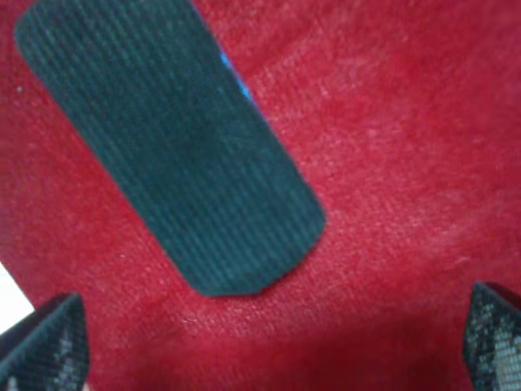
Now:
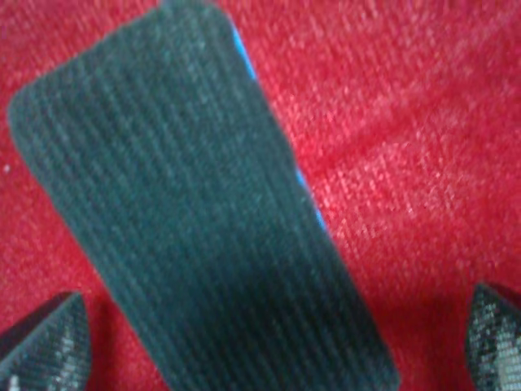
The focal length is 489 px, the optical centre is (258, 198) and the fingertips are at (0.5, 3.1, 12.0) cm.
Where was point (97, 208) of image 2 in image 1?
[80, 90]
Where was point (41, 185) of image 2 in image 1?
[41, 79]
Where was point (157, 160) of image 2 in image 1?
[115, 47]
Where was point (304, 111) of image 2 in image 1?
[231, 22]
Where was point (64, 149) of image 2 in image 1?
[53, 48]
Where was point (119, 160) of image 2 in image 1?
[89, 49]
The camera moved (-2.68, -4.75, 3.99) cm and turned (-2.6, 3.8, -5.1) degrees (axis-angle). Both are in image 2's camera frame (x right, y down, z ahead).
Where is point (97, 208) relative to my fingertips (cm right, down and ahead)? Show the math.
In image 1: (80, 90)
Lens distortion: small
Corrected for the turn = (80, 90) rotated by (2.6, -3.8, 5.1) degrees = (52, 46)
Shift in y = 46 - 208 = -162 px
Pixels from centre = 46 - 198 = -152 px
Depth = (focal length · move down - pixels from centre · move ahead) / shift = (489 · (-4.75) - (-152) · 3.99) / (-162) = (-2322.75 - (-606.48)) / (-162) = -1716.27 / (-162) = 10.6 cm
Right of the camera = (x - centre x) · depth / focal length = (97 - 258) · 10.6 / 489 = -3.5 cm
Down from the camera = (y - centre y) · depth / focal length = (208 - 198) · 10.6 / 489 = 0.2 cm
From the fingertips = (right, down, depth) - fingertips = (-3.5, 0.2, 10.6) - (0.5, 3.1, 12.0) = (-4.0, -2.9, -1.4) cm
Between the fingers? no
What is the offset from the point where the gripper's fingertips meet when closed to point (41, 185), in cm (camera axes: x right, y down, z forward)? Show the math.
In image 1: (41, 79)
Lens distortion: small
Corrected for the turn = (41, 79) rotated by (2.6, -3.8, 5.1) degrees = (11, 30)
Shift in y = 30 - 185 = -155 px
Pixels from centre = 30 - 198 = -168 px
Depth = (focal length · move down - pixels from centre · move ahead) / shift = (489 · (-4.75) - (-168) · 3.99) / (-155) = (-2322.75 - (-670.32)) / (-155) = -1652.43 / (-155) = 10.7 cm
Right of the camera = (x - centre x) · depth / focal length = (41 - 258) · 10.7 / 489 = -4.7 cm
Down from the camera = (y - centre y) · depth / focal length = (185 - 198) · 10.7 / 489 = -0.3 cm
From the fingertips = (right, down, depth) - fingertips = (-4.7, -0.3, 10.7) - (0.5, 3.1, 12.0) = (-5.2, -3.4, -1.3) cm
Between the fingers? no
